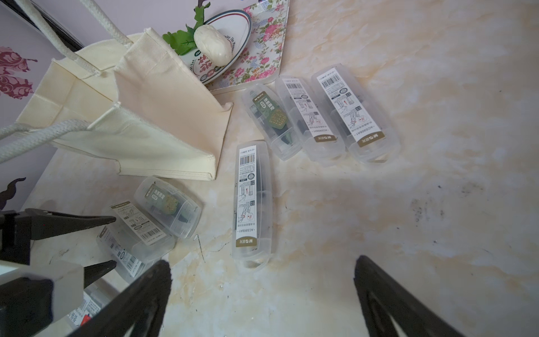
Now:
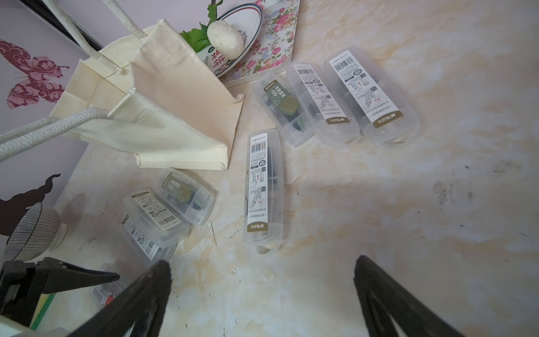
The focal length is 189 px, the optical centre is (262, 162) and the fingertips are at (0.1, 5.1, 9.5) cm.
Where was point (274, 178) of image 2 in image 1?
[263, 192]
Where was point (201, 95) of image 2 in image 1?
[188, 104]
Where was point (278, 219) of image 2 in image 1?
[266, 233]
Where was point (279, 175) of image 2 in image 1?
[268, 188]
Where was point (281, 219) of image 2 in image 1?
[269, 234]
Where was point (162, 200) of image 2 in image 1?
[145, 211]
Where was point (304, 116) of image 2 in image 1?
[293, 131]
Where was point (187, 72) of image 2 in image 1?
[174, 81]
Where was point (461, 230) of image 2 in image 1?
[434, 246]
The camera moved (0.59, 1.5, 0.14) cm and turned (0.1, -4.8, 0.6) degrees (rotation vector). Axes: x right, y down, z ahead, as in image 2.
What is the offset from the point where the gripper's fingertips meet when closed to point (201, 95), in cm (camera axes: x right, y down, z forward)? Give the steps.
Match in image 1: (188, 104)
Lens distortion: small, but non-square pixels can throw off triangulation
Estimated depth ≈ 25.6 cm
Right of the camera ≈ -8.3 cm
Down from the camera ≈ -8.4 cm
Offset = (right, down, depth) - fingertips = (-8.3, -8.4, 25.6) - (0.1, 5.1, 9.5) = (-8.4, -13.5, 16.1) cm
Between the fingers? no
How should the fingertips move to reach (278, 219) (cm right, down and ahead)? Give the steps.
Match in image 1: (266, 233)
Lens distortion: small
Without the rotation = (266, 233) rotated by (-0.1, 4.8, -0.6) degrees = (283, 234)
Shift in y = 234 - 219 = 15 px
Pixels from centre = 234 - 162 = 72 px
Depth = (focal length × move down - pixels from centre × move ahead) / shift = (189 × 1.5 - 72 × 0.14) / 15 = (283.5 - 10.08) / 15 = 273.42 / 15 = 18.2 cm
Right of the camera ≈ 1.5 cm
Down from the camera ≈ 5.1 cm
Offset = (right, down, depth) - fingertips = (1.5, 5.1, 18.2) - (0.1, 5.1, 9.5) = (1.4, 0.0, 8.7) cm
Between the fingers? no
